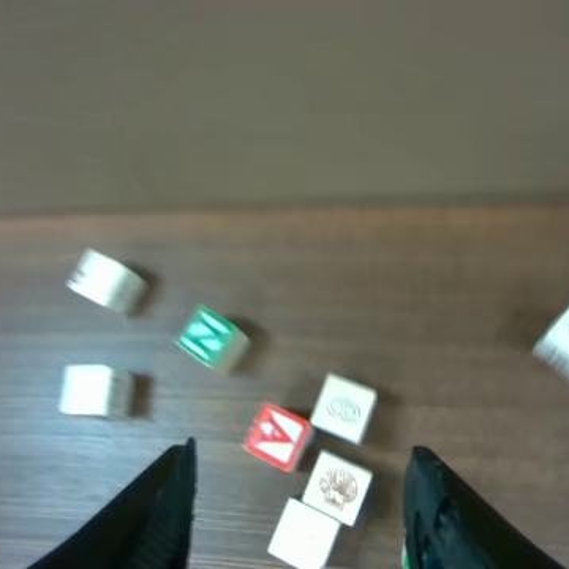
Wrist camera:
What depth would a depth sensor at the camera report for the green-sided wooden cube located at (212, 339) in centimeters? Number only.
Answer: 32.9
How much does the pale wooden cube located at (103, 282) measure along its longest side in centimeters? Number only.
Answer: 4.7
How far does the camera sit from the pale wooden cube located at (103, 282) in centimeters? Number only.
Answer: 35.7
